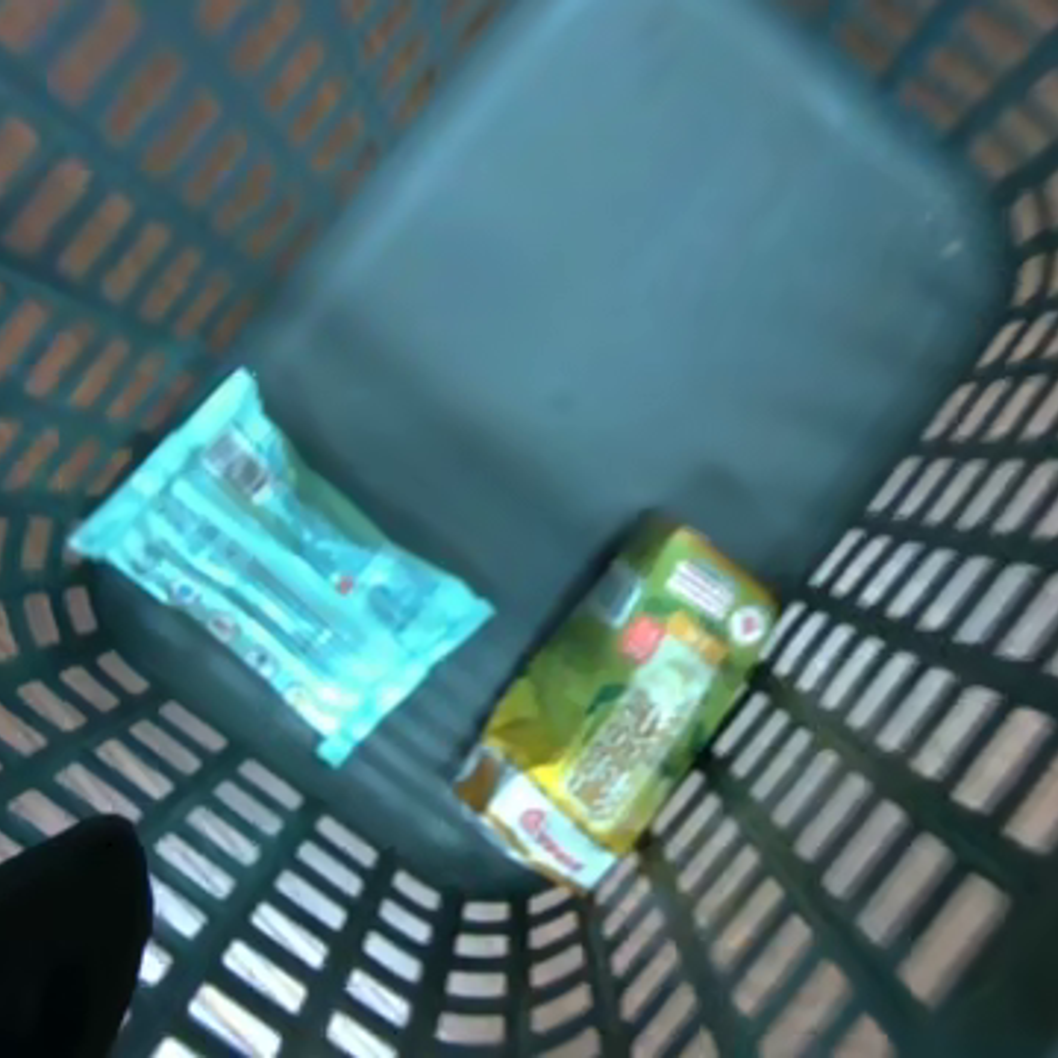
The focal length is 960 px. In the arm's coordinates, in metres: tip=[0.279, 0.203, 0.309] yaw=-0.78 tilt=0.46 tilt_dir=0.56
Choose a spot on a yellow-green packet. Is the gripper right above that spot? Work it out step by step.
Yellow-green packet: at (615, 706)
Going straight down, the gripper lands at: (549, 608)
Gap right in the picture ≈ 0.022 m
Gap up in the picture ≈ -0.031 m
Picture right, in the arm's axes = (cos(yaw), sin(yaw)) = (cos(-0.78), sin(-0.78)) = (0.711, -0.703)
Picture up, in the arm's axes = (-sin(yaw), cos(yaw)) = (0.703, 0.711)
Move = gap right · picture right + gap up · picture up = 0.022 · (0.711, -0.703) + (-0.031) · (0.703, 0.711) = (-0.006, -0.038) m
Goal = tip + move = (0.279, 0.203) + (-0.006, -0.038) = (0.273, 0.165) m
Distance to move = √((-0.006)² + (-0.038)²) = 0.038 m
Lined up (within 0.02 m)? 0.038 ≥ 0.02, so no
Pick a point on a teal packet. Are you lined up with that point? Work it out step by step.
Teal packet: at (280, 601)
Going straight down, the gripper lands at: (549, 608)
Gap right in the picture ≈ -0.100 m
Gap up in the picture ≈ 0.004 m
Picture right, in the arm's axes = (cos(yaw), sin(yaw)) = (cos(-0.78), sin(-0.78)) = (0.711, -0.703)
Picture up, in the arm's axes = (-sin(yaw), cos(yaw)) = (0.703, 0.711)
Move = gap right · picture right + gap up · picture up = -0.100 · (0.711, -0.703) + 0.004 · (0.703, 0.711) = (-0.068, 0.073) m
Goal = tip + move = (0.279, 0.203) + (-0.068, 0.073) = (0.211, 0.276) m
Distance to move = √((-0.068)² + 0.073²) = 0.100 m
Lined up (within 0.02 m)? 0.100 ≥ 0.02, so no
